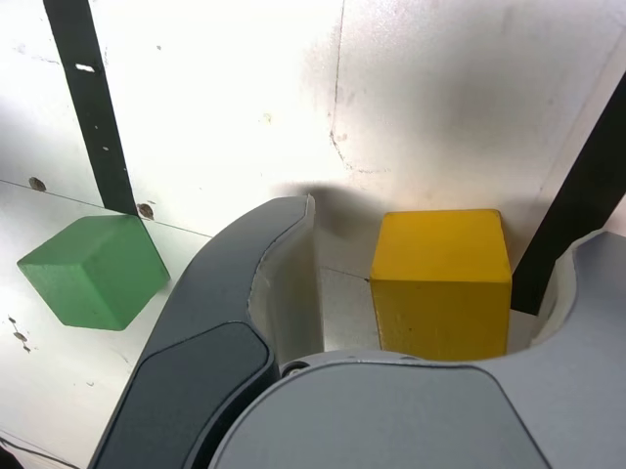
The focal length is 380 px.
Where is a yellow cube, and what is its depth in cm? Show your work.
Pixel: (440, 278)
Endpoints: (371, 285), (511, 285)
Span in the image = 511 - 371 = 140 px
True span ≈ 3.9 cm
Distance from the camera = focal length × true span / span in the image = 380 × 3.9 / 140 = 10.6 cm
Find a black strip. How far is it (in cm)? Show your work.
Pixel: (592, 191)
Endpoints: (561, 187), (609, 214)
Span in the image = √((609 - 561)² + (214 - 187)²) = 55 px
True span ≈ 1.8 cm
Distance from the camera = focal length × true span / span in the image = 380 × 1.8 / 55 = 12.4 cm
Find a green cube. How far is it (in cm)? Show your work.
Pixel: (96, 273)
Endpoints: (51, 308), (150, 239)
Span in the image = √((150 - 51)² + (308 - 239)²) = 121 px
True span ≈ 5.5 cm
Distance from the camera = focal length × true span / span in the image = 380 × 5.5 / 121 = 17.3 cm
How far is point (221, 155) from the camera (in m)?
0.154
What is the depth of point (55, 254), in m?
0.168
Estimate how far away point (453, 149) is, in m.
0.127
